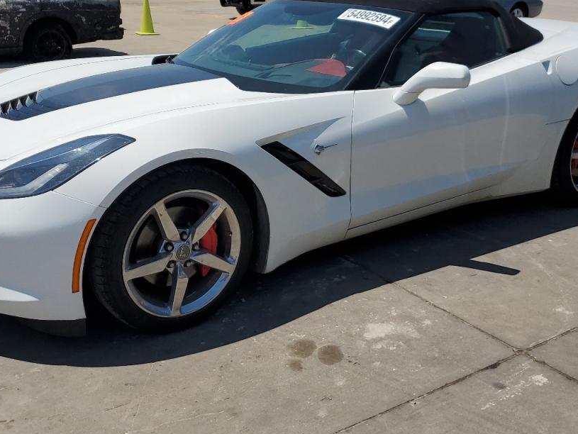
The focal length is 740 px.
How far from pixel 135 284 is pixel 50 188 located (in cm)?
54

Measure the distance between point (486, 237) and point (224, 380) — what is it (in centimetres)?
203

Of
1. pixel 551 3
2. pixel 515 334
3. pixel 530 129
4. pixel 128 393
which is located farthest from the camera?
pixel 551 3

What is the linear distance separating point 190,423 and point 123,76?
1.88 m

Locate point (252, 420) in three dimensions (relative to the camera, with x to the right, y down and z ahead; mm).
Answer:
(-124, 691, 2561)

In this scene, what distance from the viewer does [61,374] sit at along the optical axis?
2.79 metres

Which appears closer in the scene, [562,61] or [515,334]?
[515,334]

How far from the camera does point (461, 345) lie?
308 cm

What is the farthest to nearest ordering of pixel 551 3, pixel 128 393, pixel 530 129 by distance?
pixel 551 3
pixel 530 129
pixel 128 393

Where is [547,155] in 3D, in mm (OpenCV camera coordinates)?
(1483, -354, 4276)

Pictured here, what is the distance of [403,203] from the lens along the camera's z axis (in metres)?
3.64

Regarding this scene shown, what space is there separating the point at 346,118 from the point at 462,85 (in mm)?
547

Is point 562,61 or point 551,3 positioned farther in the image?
point 551,3

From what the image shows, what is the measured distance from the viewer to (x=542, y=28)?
4.86 meters

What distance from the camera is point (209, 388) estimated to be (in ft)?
8.94

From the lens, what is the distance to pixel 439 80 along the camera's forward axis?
132 inches

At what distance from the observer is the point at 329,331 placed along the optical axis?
124 inches

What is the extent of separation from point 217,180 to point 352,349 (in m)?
0.87

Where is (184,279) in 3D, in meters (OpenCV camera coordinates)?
(-0.43, 0.26, 3.04)

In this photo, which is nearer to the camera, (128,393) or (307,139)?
(128,393)

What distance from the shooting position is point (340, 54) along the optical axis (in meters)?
3.70

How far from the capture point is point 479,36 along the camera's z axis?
4126 mm

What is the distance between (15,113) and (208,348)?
56.0 inches
